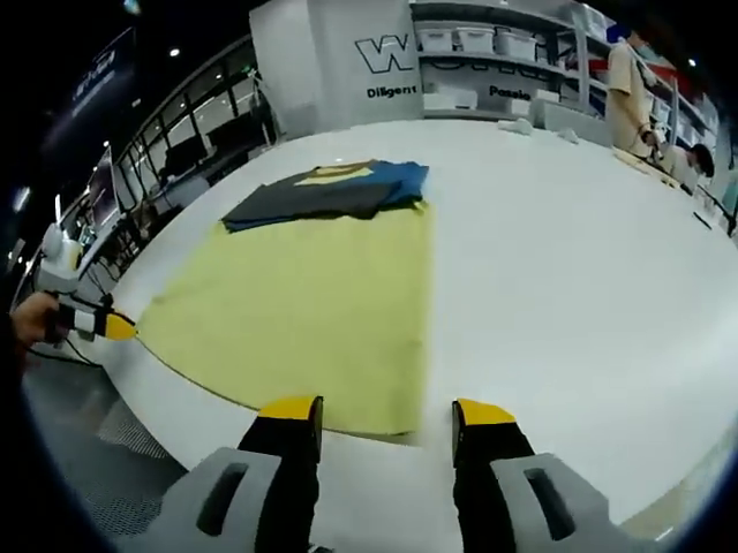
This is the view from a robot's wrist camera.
In this picture, how far from the camera is point <457, 198>? Give it in centimeters. Answer: about 28.1 cm
At what distance from the camera does point <223, 335> appear? Give it in centimeters. Answer: about 17.7 cm
how far behind point <552, 271>, depth-wise, is point <314, 219>? Give it in centimeters. Answer: about 11.6 cm
Of point <469, 258> and point <246, 190>, which is a longer way from the camera? Answer: point <246, 190>
For this image, is point <371, 92> less than 100 cm away from the camera? Yes or no? Answer: no
